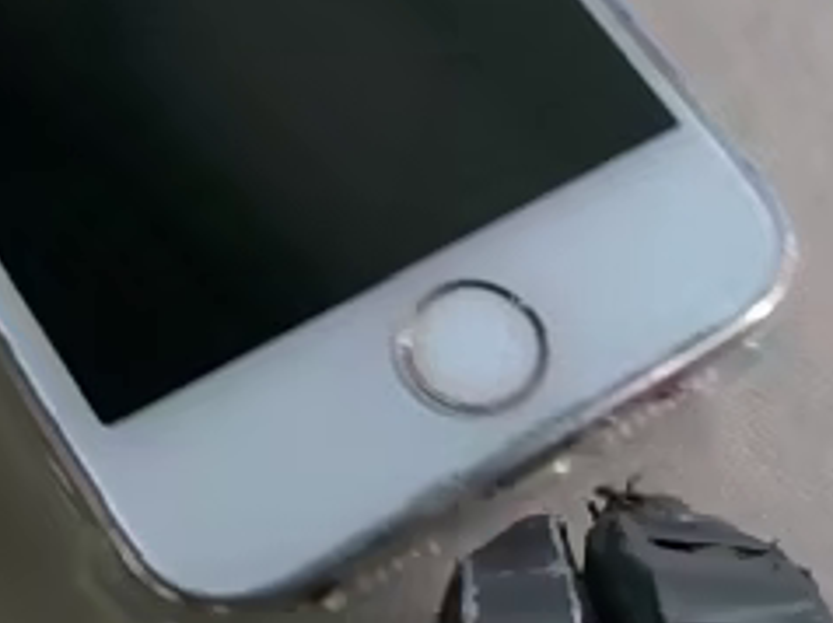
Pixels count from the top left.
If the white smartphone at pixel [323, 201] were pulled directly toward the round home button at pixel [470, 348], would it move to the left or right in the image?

Right.

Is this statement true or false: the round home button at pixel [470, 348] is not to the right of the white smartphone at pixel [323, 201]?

False.

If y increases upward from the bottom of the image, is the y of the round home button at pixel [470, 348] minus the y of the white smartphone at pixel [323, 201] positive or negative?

Negative.

